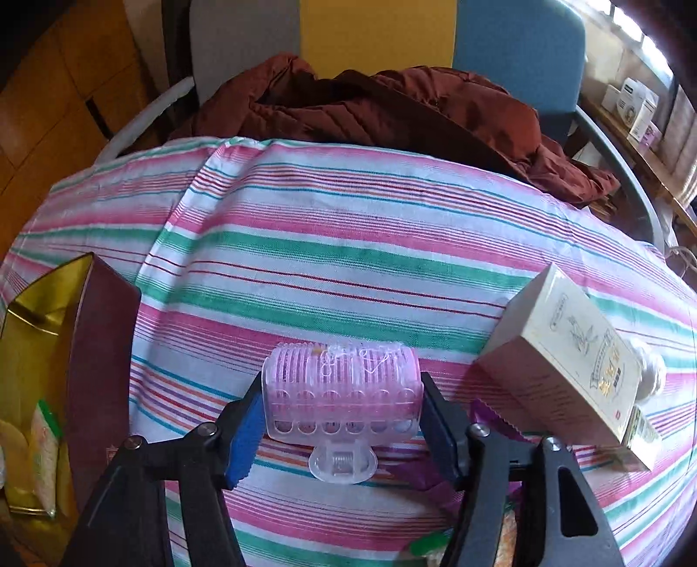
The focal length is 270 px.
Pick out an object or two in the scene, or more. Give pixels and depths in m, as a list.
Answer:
- purple wrapper (492,418): 0.109 m
- pink ribbed hair roller (344,383): 0.106 m
- cream carton (566,349): 0.087 m
- brown jacket (370,104): 0.252 m

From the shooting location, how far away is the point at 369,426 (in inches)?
4.18

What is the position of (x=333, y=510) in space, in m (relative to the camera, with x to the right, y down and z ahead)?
(-0.004, 0.103, 0.105)

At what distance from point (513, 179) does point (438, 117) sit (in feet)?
0.343

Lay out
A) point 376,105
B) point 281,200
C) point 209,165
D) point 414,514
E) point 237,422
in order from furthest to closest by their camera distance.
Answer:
point 376,105 → point 209,165 → point 281,200 → point 414,514 → point 237,422

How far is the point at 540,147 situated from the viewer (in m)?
0.246

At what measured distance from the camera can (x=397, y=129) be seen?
9.99 inches

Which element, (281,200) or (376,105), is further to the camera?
(376,105)

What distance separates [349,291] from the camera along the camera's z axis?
153 millimetres

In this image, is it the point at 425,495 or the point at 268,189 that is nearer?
the point at 425,495

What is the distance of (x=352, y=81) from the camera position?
253 mm

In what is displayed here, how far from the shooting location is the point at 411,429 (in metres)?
0.107

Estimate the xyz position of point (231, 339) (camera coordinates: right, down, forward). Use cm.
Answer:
(-6.3, 2.0, 14.3)

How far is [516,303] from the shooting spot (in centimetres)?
12.5

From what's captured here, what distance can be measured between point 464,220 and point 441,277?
5.4 cm

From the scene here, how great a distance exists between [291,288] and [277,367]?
0.056m

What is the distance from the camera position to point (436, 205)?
0.178 meters

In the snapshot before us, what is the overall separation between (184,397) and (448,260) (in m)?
0.181
